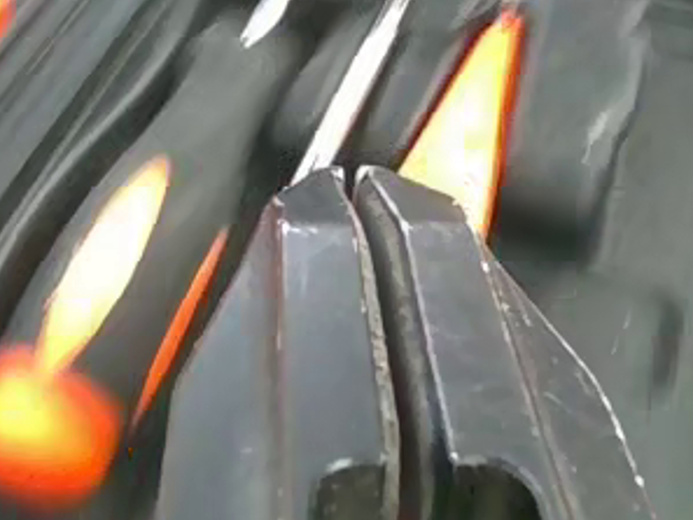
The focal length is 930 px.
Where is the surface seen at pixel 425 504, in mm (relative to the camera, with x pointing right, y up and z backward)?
(5, -16, -64)

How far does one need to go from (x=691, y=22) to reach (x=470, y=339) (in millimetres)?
148

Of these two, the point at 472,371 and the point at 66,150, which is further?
the point at 66,150

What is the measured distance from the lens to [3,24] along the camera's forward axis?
0.161m

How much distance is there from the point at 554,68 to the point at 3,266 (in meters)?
0.098

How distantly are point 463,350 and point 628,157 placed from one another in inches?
4.59

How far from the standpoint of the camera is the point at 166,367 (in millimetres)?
136

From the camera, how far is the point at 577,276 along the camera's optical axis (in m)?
0.161

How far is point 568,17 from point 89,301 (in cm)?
9.9

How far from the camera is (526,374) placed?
6.9cm

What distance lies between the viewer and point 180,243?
0.461ft

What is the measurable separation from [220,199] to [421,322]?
8.3 centimetres

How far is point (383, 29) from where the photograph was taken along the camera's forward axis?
0.172m

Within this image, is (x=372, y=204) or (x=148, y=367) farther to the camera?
(x=148, y=367)

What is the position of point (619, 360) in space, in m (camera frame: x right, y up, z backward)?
(0.043, -0.016, -0.153)

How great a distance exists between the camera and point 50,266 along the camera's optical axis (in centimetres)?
13.6

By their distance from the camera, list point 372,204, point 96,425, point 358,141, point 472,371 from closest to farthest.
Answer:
point 472,371 → point 372,204 → point 96,425 → point 358,141

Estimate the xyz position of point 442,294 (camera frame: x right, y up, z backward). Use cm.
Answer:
(0.7, -0.3, -7.2)

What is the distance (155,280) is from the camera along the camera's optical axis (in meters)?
0.137

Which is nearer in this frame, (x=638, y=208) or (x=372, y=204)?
(x=372, y=204)

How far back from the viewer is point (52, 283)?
0.440ft

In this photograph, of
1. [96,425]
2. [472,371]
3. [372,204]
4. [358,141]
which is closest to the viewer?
[472,371]

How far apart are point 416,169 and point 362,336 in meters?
0.090
